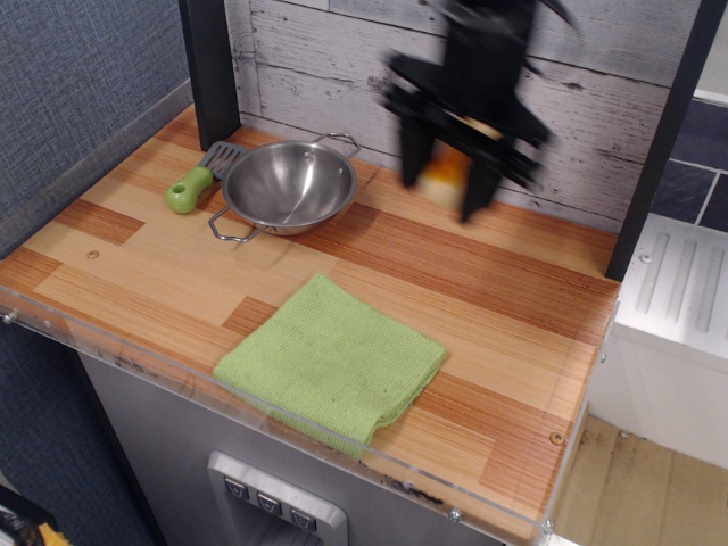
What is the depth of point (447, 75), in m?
0.345
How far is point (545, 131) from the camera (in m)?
0.337
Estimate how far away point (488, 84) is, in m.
0.335
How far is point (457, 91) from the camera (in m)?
0.344
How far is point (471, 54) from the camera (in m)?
0.328
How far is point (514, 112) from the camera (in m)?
0.348
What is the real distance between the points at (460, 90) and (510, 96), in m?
0.031
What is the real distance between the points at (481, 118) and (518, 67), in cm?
3.3
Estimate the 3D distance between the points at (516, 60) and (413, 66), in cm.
5.9
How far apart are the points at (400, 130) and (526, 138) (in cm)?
7.7
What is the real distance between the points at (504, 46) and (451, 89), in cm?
3.4
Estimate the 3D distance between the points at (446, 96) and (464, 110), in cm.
1.3
